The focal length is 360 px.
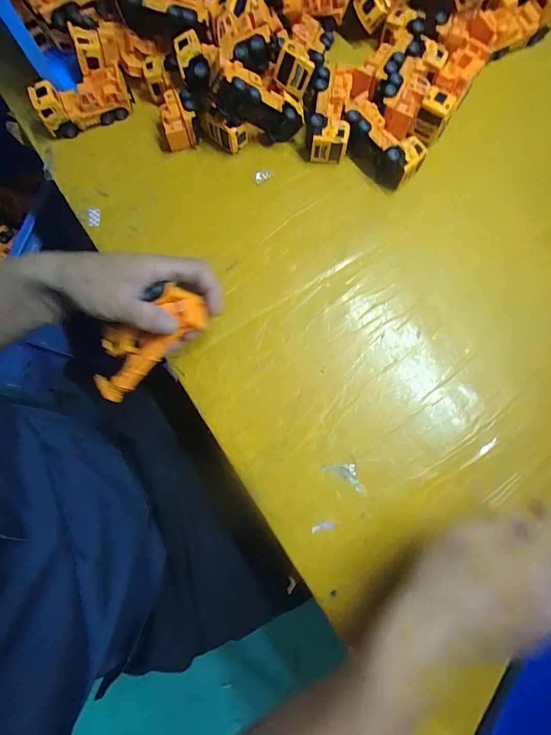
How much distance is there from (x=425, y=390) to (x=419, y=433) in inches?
1.71

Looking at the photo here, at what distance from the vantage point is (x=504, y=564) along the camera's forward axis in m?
0.246

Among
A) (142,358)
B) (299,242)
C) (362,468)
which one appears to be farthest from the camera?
(299,242)

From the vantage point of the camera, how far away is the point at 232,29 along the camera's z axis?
0.358 m

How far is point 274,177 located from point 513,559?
0.421 m

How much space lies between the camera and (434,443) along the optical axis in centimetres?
35.9

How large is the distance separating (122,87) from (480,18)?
1.326ft

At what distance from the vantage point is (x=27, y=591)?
234mm

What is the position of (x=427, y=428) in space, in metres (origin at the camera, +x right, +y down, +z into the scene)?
(0.152, 0.061, 0.360)

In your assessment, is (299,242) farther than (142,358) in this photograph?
Yes

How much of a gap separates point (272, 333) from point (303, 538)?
206 millimetres

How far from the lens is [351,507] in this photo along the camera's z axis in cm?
34.7

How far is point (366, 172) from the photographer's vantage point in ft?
1.322

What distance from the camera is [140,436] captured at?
0.423 metres

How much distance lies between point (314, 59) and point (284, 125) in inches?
2.56

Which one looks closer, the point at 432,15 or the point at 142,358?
the point at 142,358

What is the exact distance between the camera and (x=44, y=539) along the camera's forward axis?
269 millimetres

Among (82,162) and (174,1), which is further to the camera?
(82,162)

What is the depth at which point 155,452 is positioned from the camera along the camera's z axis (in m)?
0.422

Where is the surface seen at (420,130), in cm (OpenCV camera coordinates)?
(16.0, -26.2, 39.7)

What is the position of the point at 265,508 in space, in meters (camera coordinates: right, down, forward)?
(-0.009, 0.138, 0.352)

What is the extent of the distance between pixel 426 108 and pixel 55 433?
0.499 m

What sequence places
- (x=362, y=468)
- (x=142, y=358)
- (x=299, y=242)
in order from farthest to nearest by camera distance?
(x=299, y=242)
(x=362, y=468)
(x=142, y=358)
